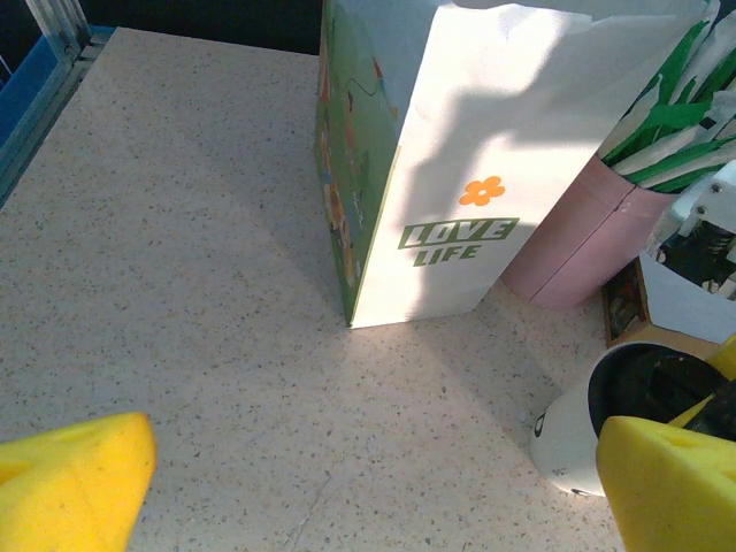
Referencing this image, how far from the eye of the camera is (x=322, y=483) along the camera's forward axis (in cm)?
30.7

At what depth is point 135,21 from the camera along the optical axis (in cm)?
54.8

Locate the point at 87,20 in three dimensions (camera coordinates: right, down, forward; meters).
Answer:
(-0.348, -0.317, 0.550)

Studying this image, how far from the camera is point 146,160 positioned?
435 mm

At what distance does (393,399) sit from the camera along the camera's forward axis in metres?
0.343

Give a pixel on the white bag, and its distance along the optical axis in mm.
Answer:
[449, 173], 222 mm

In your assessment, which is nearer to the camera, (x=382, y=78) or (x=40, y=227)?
(x=382, y=78)

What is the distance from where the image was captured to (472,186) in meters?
0.236

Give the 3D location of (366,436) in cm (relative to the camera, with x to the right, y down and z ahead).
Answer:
(-0.1, 11.7, 32.6)

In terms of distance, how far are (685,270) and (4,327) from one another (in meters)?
0.432

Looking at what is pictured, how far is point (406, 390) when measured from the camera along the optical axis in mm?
348

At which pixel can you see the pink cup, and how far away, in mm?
(575,246), 328 mm

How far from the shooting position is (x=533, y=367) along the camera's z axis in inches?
14.57

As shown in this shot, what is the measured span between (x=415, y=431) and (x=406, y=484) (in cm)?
3.7

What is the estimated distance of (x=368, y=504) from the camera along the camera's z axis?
30.3cm

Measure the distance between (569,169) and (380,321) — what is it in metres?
0.186

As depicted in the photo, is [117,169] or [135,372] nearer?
[135,372]

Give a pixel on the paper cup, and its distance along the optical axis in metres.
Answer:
(566, 443), 0.274 metres

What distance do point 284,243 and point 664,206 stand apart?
0.951 feet

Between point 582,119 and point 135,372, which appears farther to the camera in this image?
point 135,372
